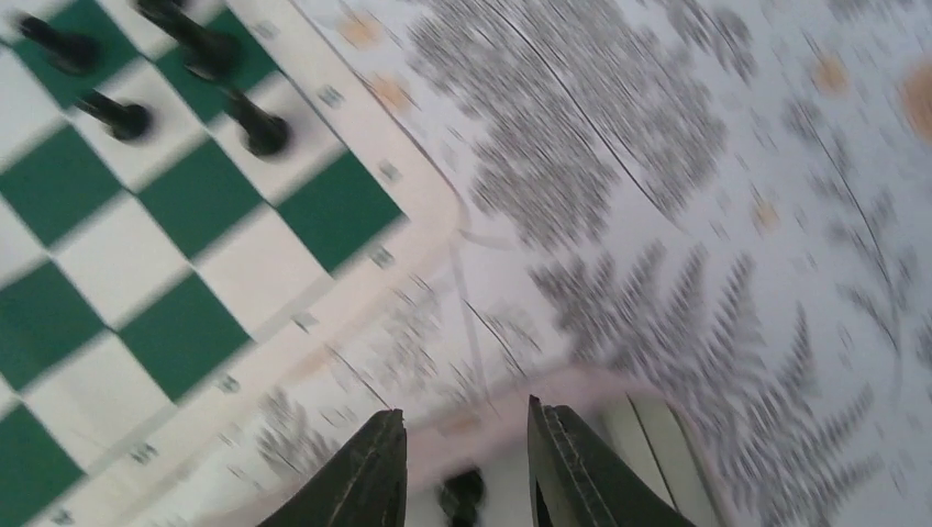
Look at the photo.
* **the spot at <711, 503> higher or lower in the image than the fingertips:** lower
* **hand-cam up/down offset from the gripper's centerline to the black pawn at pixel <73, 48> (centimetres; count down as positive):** -7.1
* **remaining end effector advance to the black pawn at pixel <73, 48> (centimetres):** 11.4
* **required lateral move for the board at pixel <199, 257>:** left
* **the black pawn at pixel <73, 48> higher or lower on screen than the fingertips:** higher
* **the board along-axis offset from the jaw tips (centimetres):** 8.7
